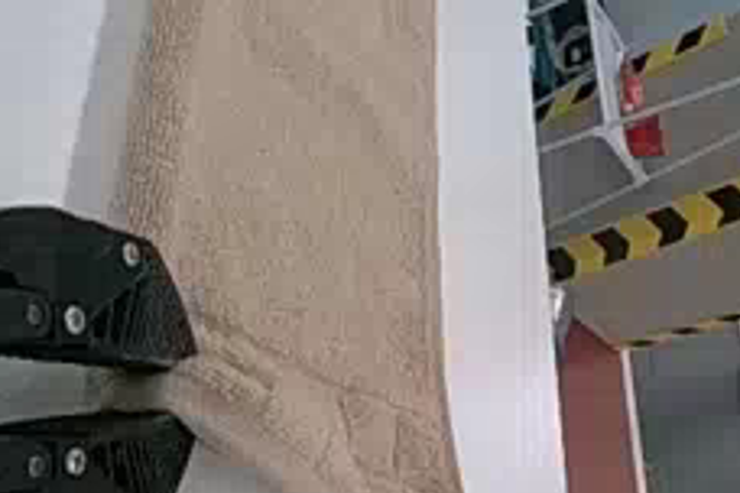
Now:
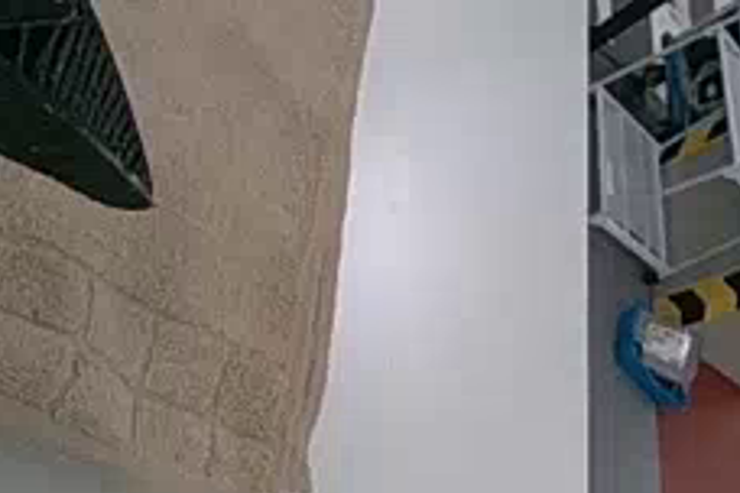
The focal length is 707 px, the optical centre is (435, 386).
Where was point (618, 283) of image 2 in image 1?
hidden
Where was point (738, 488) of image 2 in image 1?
[604, 435]
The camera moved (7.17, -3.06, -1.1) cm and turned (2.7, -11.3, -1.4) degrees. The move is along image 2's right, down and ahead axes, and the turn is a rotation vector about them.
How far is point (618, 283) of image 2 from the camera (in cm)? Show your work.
Same point in image 1: hidden, so can't triangulate
Depth ≈ 224.6 cm
